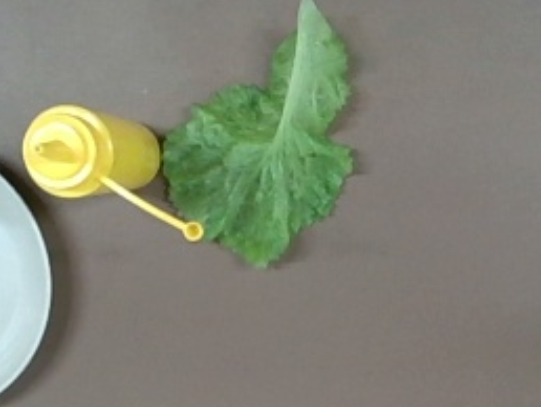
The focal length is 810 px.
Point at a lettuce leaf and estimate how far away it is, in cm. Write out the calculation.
Pixel: (256, 170)
Endpoints: (201, 221), (346, 75)
Apparent size = √((346 - 201)² + (221 - 75)²) = 206 px
Physical size ≈ 13.7 cm
Depth = focal length · physical size / apparent size = 810 · 13.7 / 206 = 53.9 cm
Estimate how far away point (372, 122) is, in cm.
55.4
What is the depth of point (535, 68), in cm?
54.3
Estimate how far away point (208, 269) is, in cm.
57.3
